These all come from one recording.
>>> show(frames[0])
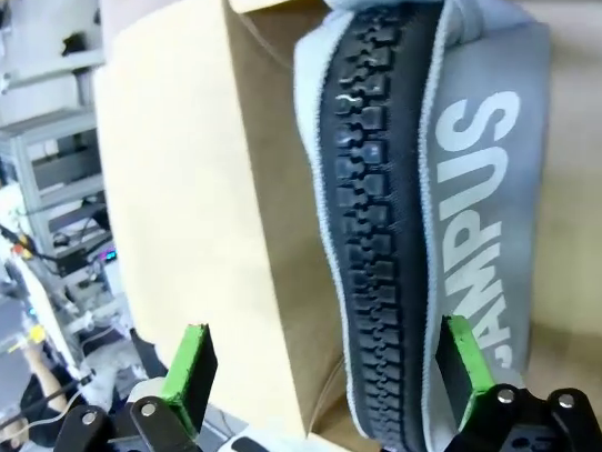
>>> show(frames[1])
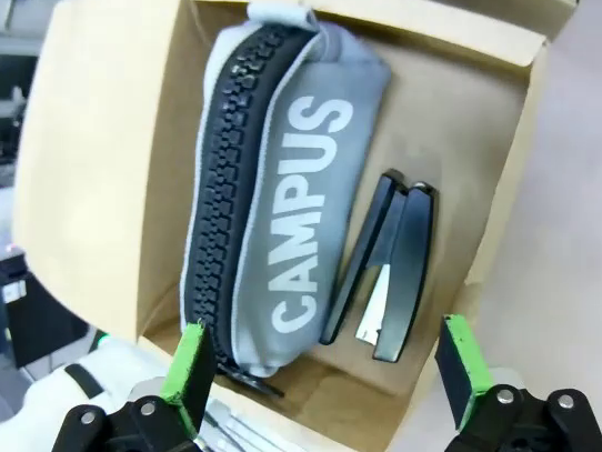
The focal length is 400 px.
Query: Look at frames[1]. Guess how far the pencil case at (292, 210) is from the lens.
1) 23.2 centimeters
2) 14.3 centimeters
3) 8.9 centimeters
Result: 1)
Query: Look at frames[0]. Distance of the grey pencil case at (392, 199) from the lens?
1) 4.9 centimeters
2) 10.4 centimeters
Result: 2)
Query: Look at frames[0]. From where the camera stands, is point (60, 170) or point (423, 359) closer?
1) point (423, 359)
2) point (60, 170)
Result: 1)
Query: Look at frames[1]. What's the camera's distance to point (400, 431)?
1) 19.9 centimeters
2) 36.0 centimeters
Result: 1)
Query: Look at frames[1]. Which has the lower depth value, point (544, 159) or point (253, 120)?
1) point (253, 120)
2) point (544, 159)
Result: 1)
